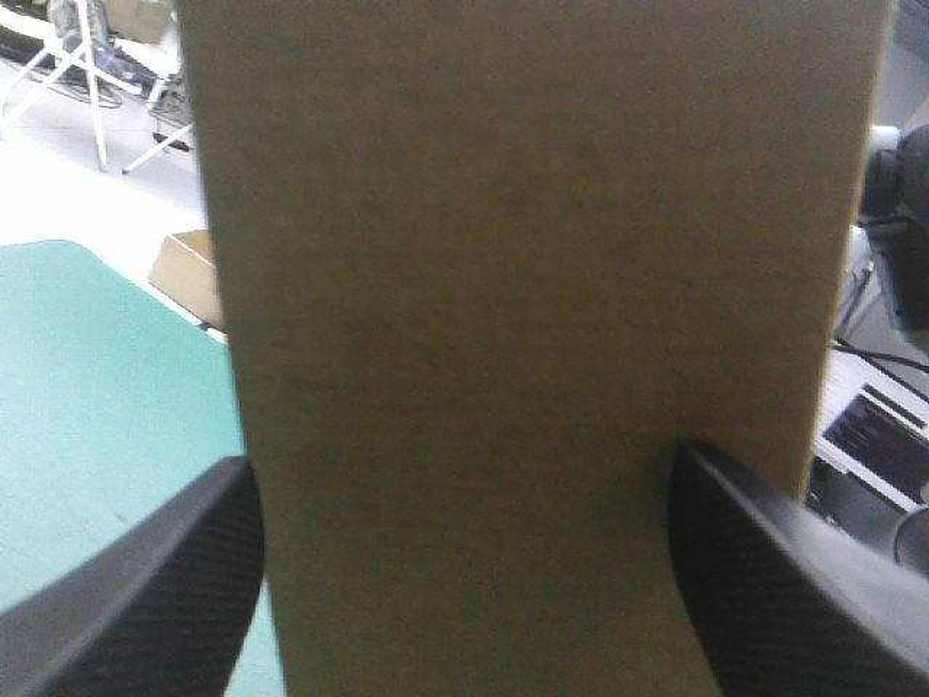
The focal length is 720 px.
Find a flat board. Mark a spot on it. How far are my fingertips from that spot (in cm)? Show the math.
Where the fingertips would meet: pixel (468, 501), depth: about 12.0 cm
Flat board: pixel (537, 320), depth: about 11.2 cm
Forward = object depth - fingertip depth = 11.2 - 12.0 = -0.8 cm
Right of the fingertips: about 1.1 cm
Down from the fingertips: about -3.0 cm
Straight-line distance = sqrt(forward^2 + right^2 + down^2) = sqrt((-0.8)^2 + 1.1^2 + (-3.0)^2) = 3.3 cm
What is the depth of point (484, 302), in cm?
11.1
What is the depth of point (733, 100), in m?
0.104
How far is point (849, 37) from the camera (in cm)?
10.1
